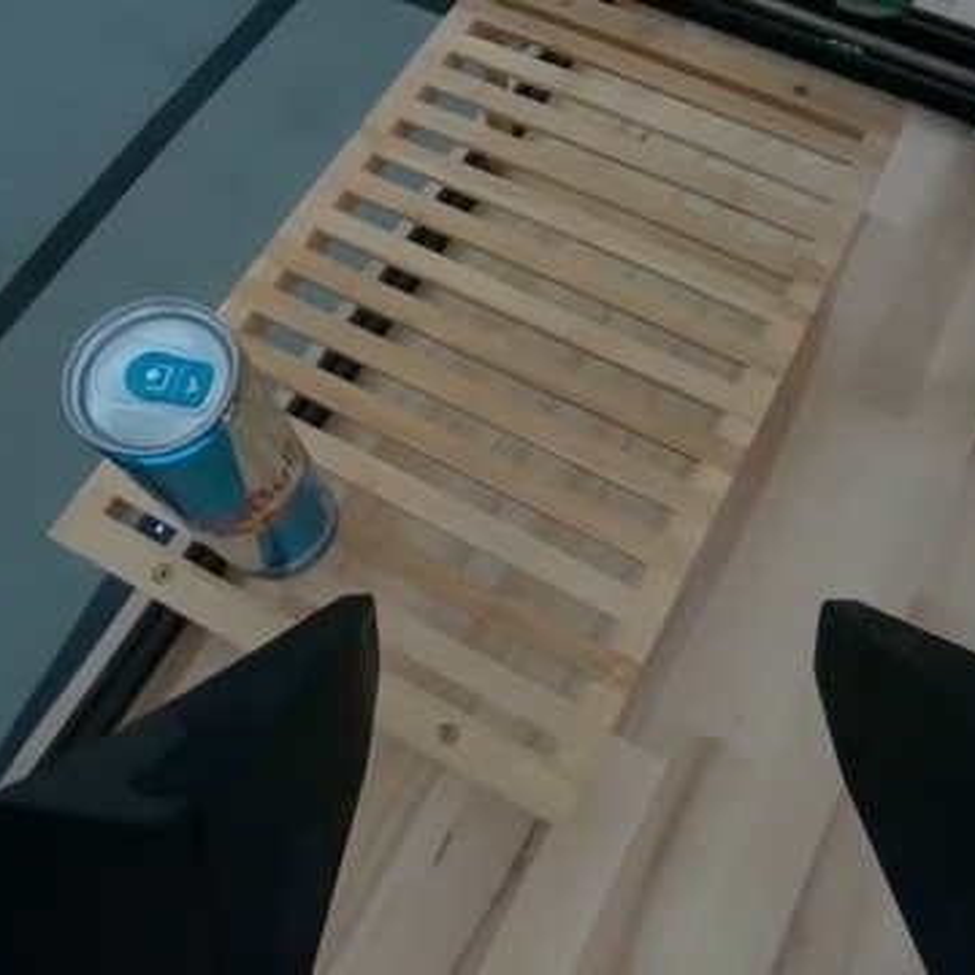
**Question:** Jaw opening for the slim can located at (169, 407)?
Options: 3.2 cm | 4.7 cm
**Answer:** 4.7 cm

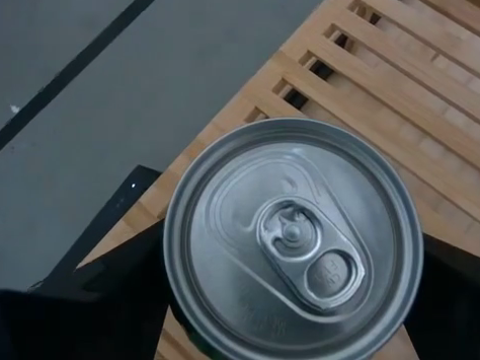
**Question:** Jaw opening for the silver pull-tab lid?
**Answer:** 1.5 cm

